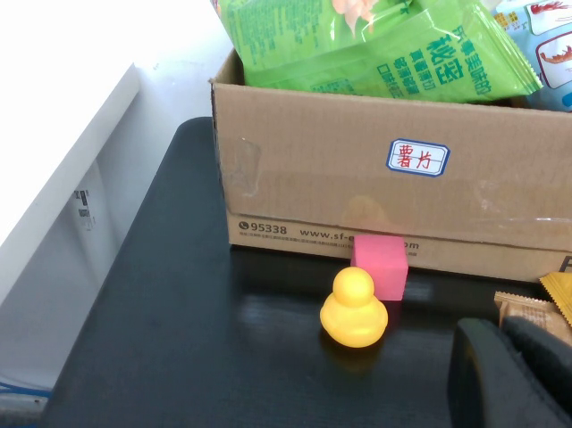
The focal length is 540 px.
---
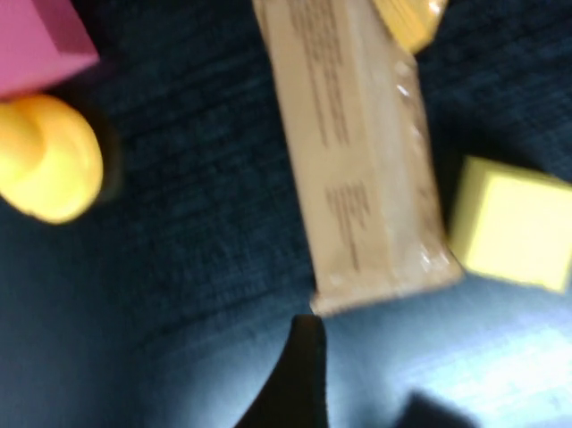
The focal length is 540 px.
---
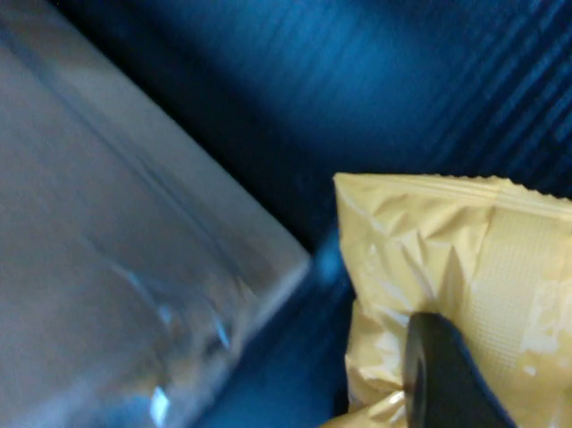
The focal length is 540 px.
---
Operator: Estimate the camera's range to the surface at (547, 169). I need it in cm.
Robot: 11.7 cm
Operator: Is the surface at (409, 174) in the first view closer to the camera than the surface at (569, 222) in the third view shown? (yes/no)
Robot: no
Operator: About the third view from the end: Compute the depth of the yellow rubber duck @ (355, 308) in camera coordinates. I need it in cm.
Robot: 36.8 cm
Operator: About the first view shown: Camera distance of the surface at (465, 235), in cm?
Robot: 39.9 cm
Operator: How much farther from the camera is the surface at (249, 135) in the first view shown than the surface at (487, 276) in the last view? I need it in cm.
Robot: 26.6 cm
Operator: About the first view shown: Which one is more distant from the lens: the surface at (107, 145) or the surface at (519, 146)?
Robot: the surface at (107, 145)
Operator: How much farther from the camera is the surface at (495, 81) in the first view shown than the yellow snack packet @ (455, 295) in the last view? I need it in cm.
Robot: 21.7 cm
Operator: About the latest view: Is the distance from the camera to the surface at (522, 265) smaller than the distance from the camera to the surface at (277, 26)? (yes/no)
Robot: yes
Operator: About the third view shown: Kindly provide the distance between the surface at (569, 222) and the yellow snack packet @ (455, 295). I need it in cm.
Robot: 2.6 cm
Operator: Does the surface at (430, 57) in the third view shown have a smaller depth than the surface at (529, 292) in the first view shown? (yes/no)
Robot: yes
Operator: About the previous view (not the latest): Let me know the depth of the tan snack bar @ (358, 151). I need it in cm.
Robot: 20.1 cm
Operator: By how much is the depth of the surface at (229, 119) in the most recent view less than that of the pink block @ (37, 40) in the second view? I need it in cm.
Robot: 4.2 cm
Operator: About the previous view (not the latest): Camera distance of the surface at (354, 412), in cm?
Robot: 7.5 cm
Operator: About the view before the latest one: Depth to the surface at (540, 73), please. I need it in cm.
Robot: 20.0 cm
